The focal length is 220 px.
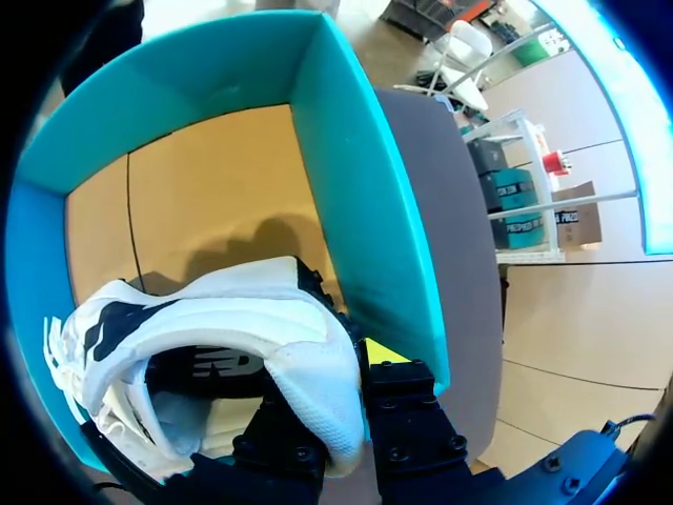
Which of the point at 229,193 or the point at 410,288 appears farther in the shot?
the point at 229,193

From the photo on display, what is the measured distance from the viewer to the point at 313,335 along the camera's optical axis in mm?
79

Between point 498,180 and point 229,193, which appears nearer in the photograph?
point 229,193

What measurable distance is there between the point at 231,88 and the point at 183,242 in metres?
0.160

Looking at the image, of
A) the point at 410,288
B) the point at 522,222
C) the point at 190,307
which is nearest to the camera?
the point at 190,307

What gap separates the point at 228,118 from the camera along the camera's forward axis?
184 millimetres

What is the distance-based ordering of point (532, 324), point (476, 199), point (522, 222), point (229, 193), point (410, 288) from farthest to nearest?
point (532, 324)
point (522, 222)
point (476, 199)
point (229, 193)
point (410, 288)

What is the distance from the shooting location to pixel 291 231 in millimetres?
217

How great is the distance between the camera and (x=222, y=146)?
184 mm

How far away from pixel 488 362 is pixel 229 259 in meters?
0.488

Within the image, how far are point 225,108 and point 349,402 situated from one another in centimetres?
27.7

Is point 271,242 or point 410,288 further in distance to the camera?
point 271,242

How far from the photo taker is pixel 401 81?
1.311 metres

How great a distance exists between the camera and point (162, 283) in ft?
0.527

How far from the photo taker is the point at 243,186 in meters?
0.196

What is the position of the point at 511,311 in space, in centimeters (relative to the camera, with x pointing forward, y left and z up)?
(144.3, -132.4, -44.0)

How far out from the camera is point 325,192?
0.637 ft

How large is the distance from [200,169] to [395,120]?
272mm

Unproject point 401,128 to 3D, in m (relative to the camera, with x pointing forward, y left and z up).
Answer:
(0.285, -0.075, 0.194)

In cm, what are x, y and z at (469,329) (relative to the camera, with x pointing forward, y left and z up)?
(32.8, -20.3, -12.2)

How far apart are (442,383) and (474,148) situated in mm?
1366

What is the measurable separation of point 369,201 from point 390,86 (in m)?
1.698

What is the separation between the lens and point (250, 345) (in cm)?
6.5
